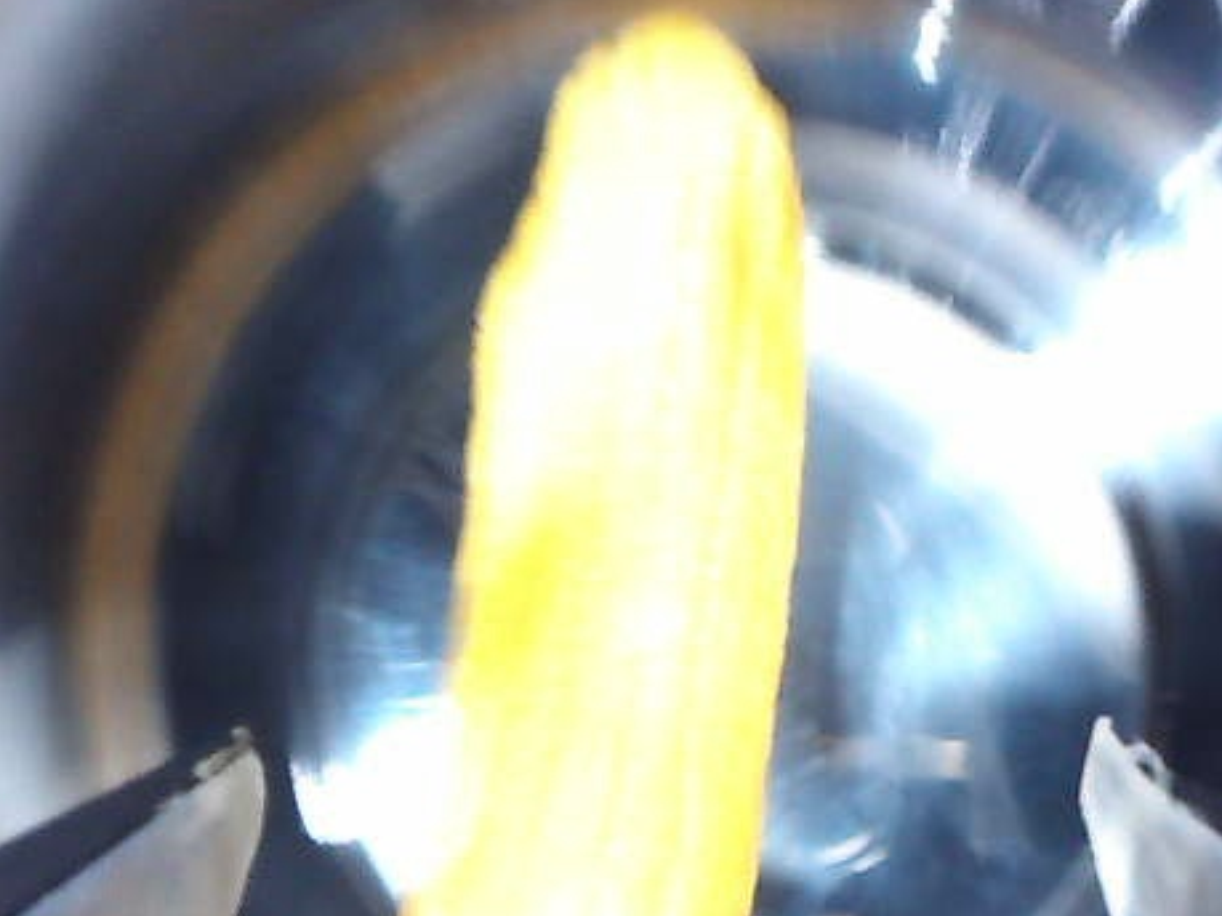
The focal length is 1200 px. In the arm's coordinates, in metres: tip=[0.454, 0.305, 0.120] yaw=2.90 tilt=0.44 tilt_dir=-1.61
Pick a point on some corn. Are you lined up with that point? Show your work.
Corn: at (616, 525)
Where the gripper would land: (715, 735)
Offset right in the image ≈ -0.013 m
Offset up in the image ≈ 0.029 m
Image right, in the arm's axes = (cos(yaw), sin(yaw)) = (cos(2.90), sin(2.90)) = (-0.971, 0.239)
Image up, in the arm's axes = (-sin(yaw), cos(yaw)) = (-0.239, -0.971)
Move = offset right × image right + offset up × image up = -0.013 × (-0.971, 0.239) + 0.029 × (-0.239, -0.971) = (0.006, -0.031) m
Goal = tip + move = (0.454, 0.305) + (0.006, -0.031) = (0.460, 0.274) m
Length of the move = √(0.006² + (-0.031)²) = 0.032 m
Lined up (within 0.02 m)? 0.032 ≥ 0.02, so no
